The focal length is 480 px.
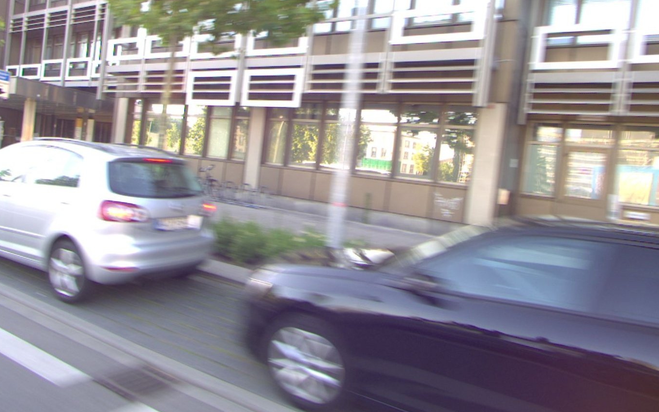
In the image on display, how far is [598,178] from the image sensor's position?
526 inches

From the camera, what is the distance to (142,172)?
16.2 feet

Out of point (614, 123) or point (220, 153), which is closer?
point (614, 123)

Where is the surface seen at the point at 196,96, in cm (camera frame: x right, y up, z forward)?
(-498, 393, 1739)

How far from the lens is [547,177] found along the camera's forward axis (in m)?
14.0

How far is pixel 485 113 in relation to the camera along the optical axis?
1218 cm

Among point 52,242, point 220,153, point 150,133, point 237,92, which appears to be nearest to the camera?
point 52,242

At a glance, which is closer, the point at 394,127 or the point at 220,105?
the point at 394,127

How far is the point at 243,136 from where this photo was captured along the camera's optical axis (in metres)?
16.5

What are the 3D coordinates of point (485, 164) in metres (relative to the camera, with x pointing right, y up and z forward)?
(3.89, 1.01, 12.20)

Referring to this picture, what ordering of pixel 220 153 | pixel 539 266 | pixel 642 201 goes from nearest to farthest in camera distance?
pixel 539 266 → pixel 642 201 → pixel 220 153

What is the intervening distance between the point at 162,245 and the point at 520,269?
3431 mm

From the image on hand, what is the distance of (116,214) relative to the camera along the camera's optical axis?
4519 mm

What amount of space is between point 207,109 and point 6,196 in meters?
12.5

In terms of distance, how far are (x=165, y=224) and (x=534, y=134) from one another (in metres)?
12.2

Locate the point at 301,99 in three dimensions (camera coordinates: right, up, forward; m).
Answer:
(-0.89, 3.26, 14.99)

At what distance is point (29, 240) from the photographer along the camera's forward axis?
492 cm

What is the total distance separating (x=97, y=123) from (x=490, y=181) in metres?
21.9

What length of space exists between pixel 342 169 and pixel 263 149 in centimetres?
1021

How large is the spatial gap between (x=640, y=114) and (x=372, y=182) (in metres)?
6.63

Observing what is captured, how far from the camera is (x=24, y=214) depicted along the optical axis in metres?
5.00

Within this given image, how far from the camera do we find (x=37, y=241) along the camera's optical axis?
192 inches

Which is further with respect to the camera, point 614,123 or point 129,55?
point 129,55
